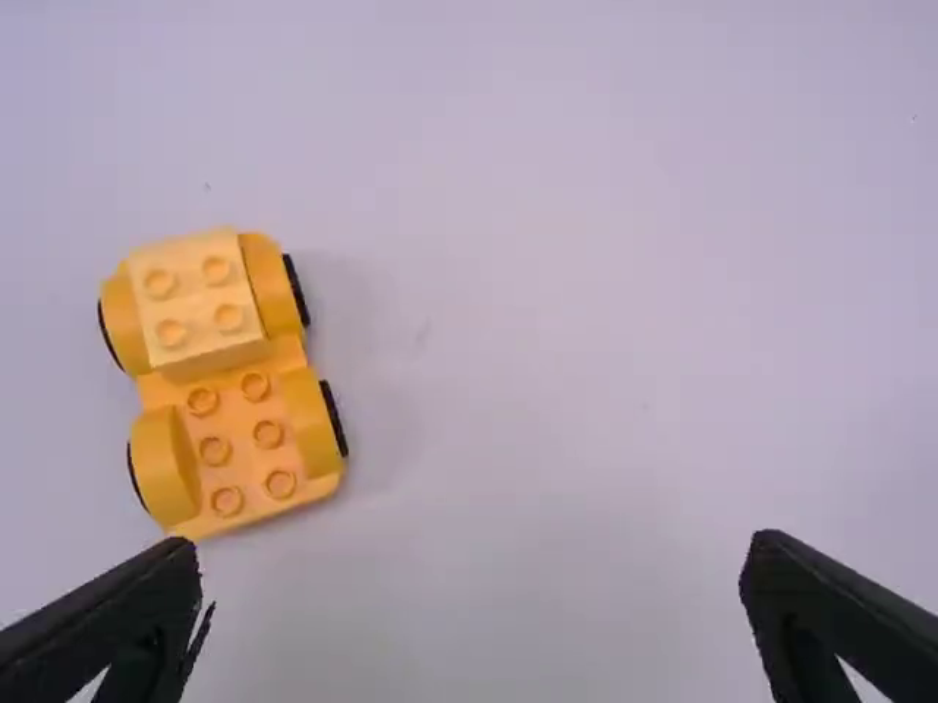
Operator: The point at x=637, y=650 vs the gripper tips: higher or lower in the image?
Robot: lower
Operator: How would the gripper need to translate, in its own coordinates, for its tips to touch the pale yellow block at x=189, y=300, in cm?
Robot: 8.4 cm left, 1.4 cm up and 8.9 cm forward
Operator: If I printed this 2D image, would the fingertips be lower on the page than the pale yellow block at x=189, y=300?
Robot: yes
